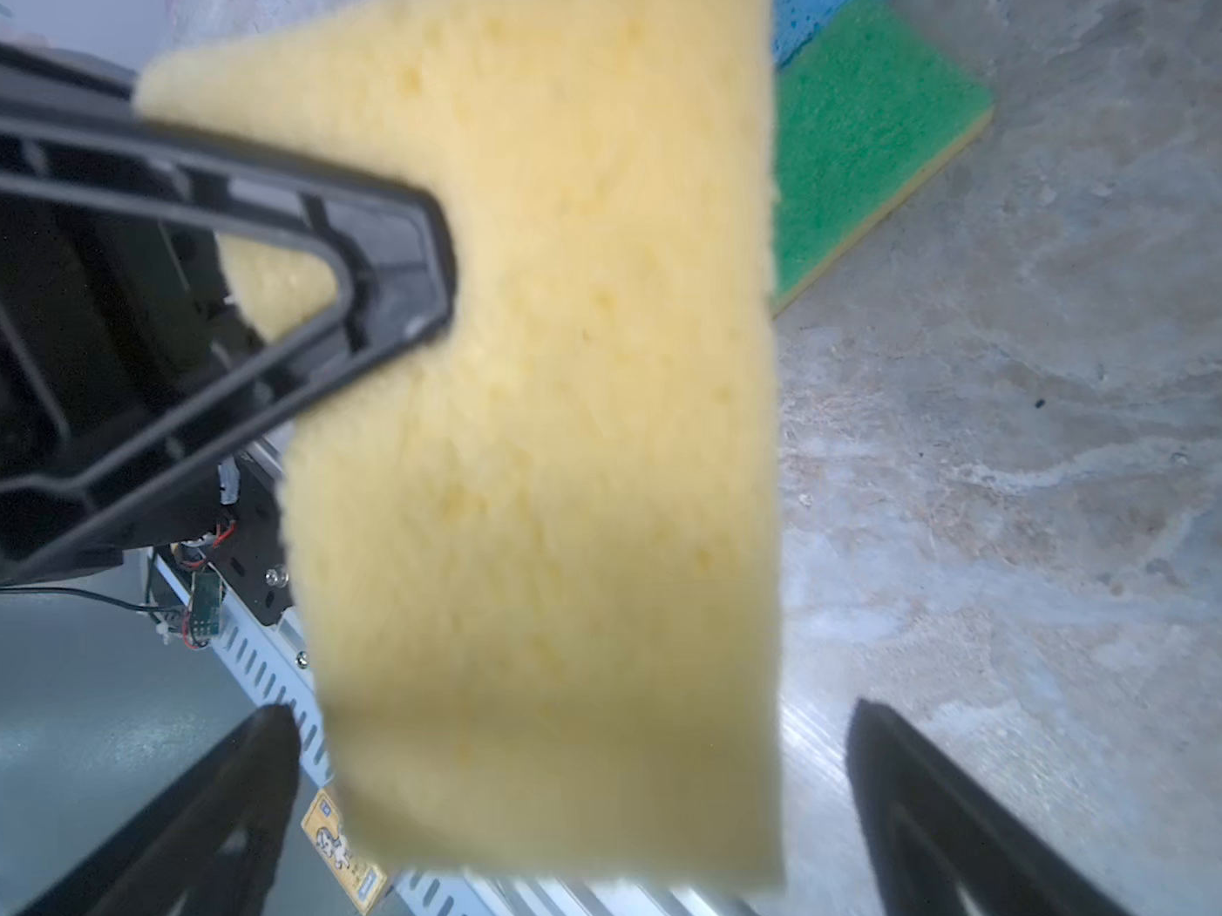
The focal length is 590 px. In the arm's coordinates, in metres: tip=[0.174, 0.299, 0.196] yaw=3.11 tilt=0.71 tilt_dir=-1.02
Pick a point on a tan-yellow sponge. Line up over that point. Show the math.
Tan-yellow sponge: pixel (532, 535)
Going straight down, the gripper lands at: (566, 738)
Error right in the image ≈ 0.005 m (measured in the arm's xy plane; from this camera angle, the point appears left of the landing spot)
Error up in the image ≈ 0.032 m
Image right, in the arm's axes = (cos(yaw), sin(yaw)) = (cos(3.11), sin(3.11)) = (-1.000, 0.032)
Image up, in the arm's axes = (-sin(yaw), cos(yaw)) = (-0.032, -1.000)
Move = error right × image right + error up × image up = 0.005 × (-1.000, 0.032) + 0.032 × (-0.032, -1.000) = (-0.006, -0.032) m
New position = tip + move = (0.174, 0.299) + (-0.006, -0.032) = (0.168, 0.267) m
Distance to move = √((-0.006)² + (-0.032)²) = 0.033 m
Lined up already (within 0.02 m)? 0.033 ≥ 0.02, so no
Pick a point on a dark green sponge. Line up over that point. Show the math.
Dark green sponge: pixel (881, 106)
Going straight down, the gripper lands at: (566, 738)
Error right in the image ≈ 0.063 m
Error up in the image ≈ 0.172 m
Image right, in the arm's axes = (cos(yaw), sin(yaw)) = (cos(3.11), sin(3.11)) = (-1.000, 0.032)
Image up, in the arm's axes = (-sin(yaw), cos(yaw)) = (-0.032, -1.000)
Move = error right × image right + error up × image up = 0.063 × (-1.000, 0.032) + 0.172 × (-0.032, -1.000) = (-0.069, -0.170) m
New position = tip + move = (0.174, 0.299) + (-0.069, -0.170) = (0.105, 0.129) m
Distance to move = √((-0.069)² + (-0.170)²) = 0.183 m
Lined up already (within 0.02 m)? 0.183 ≥ 0.02, so no
